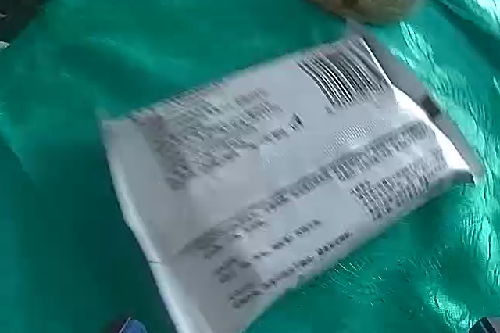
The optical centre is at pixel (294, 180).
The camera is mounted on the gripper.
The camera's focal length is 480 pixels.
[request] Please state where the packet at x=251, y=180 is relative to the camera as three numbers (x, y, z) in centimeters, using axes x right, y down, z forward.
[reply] [-1.7, -0.5, 15.2]
